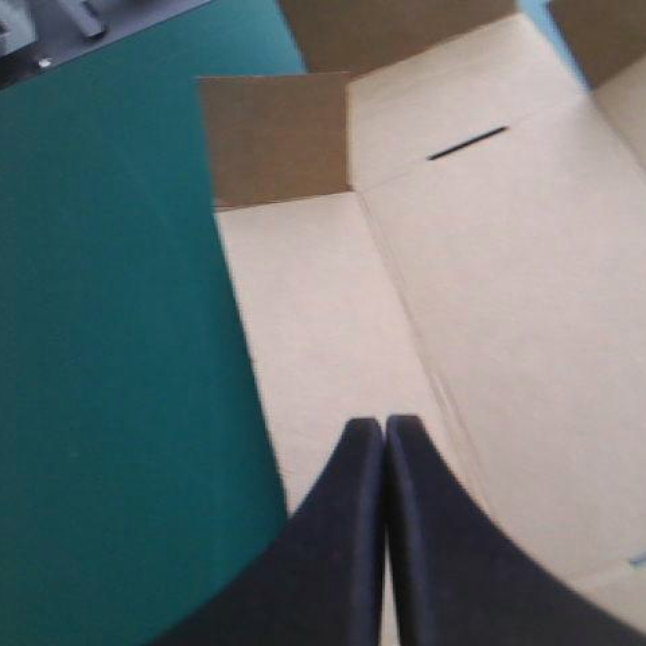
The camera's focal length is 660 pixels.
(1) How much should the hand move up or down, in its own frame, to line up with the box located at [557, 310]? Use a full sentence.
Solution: The TCP, moving up or down in the gripper frame to center on the box located at [557, 310], needs to go 78 millimetres down.
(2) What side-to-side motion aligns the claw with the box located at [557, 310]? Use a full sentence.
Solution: The side-to-side move that centers the gripper on the box located at [557, 310] is 107 millimetres to the right.
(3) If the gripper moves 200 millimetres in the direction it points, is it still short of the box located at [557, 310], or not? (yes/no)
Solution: Yes
